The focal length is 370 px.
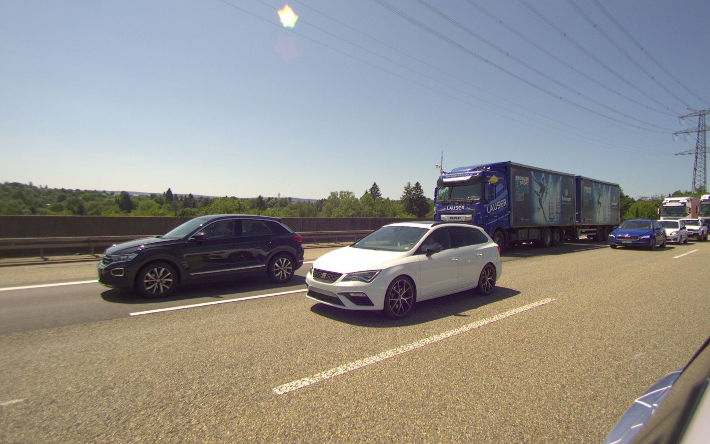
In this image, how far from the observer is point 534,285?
27.2 feet

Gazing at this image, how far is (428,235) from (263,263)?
3752 mm

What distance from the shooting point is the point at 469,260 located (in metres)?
6.82

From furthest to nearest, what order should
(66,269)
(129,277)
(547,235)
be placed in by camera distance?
(547,235) → (66,269) → (129,277)

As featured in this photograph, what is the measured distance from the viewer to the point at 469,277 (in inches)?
269

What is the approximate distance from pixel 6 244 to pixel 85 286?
558 centimetres

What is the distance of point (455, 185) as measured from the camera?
57.7 feet

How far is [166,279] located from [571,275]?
9669mm

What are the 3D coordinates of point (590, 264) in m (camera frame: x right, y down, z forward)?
(7.68, 1.32, 12.18)

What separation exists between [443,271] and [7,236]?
13.9 m

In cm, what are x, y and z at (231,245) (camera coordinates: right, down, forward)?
(-256, 46, 762)

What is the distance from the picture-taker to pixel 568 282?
866 cm

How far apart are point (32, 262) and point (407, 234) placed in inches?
450

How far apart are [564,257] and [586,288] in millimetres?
6913

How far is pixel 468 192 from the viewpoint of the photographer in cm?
1784

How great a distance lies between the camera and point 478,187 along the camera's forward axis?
17.3 metres

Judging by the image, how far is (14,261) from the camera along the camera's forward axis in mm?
10992

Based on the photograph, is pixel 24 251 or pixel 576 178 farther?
pixel 576 178

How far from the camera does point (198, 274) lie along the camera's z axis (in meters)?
7.20

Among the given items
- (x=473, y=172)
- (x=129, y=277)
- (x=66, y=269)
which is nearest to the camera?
(x=129, y=277)

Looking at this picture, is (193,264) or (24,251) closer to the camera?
(193,264)

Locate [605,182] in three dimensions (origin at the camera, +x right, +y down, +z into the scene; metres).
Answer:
(16.49, -2.51, 24.52)

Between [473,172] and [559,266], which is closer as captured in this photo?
[559,266]
